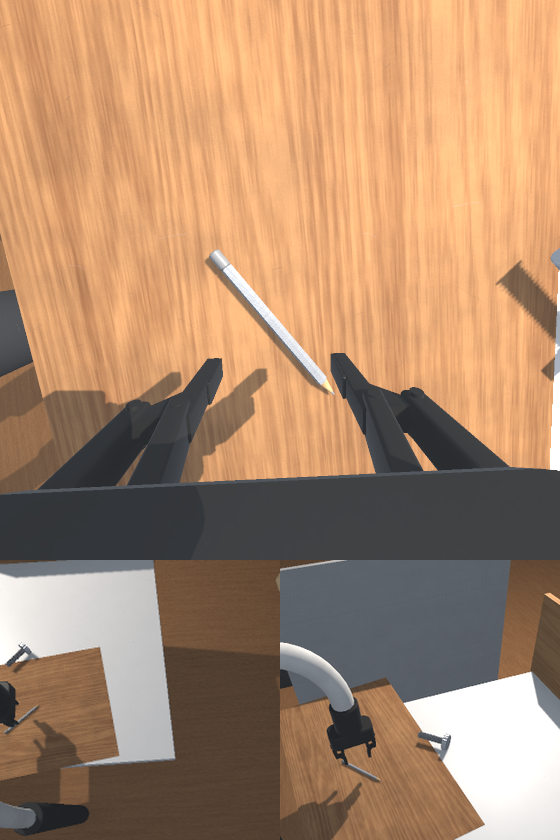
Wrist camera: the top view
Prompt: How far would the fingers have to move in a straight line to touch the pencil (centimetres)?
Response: 4.8 cm.

